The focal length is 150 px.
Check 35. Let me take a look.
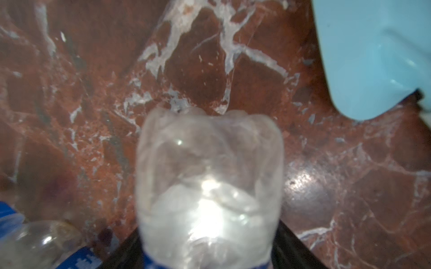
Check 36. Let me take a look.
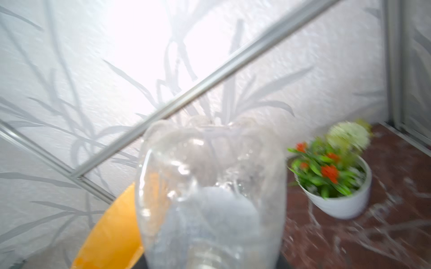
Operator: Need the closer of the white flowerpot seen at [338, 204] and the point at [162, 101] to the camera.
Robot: The white flowerpot seen at [338, 204].
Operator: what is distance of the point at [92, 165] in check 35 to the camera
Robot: 117 millimetres.
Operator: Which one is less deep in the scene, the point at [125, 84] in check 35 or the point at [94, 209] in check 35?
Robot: The point at [125, 84] in check 35.
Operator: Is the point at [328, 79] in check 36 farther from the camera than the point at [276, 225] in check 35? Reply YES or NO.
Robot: YES.
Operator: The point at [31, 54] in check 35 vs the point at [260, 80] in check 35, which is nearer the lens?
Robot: The point at [260, 80] in check 35.
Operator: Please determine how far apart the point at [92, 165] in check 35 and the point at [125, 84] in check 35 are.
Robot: 66 millimetres.
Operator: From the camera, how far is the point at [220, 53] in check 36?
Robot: 413 millimetres.
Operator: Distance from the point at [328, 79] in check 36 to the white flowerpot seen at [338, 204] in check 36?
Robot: 314 millimetres.
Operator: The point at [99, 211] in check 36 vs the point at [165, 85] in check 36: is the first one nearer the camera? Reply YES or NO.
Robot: NO.
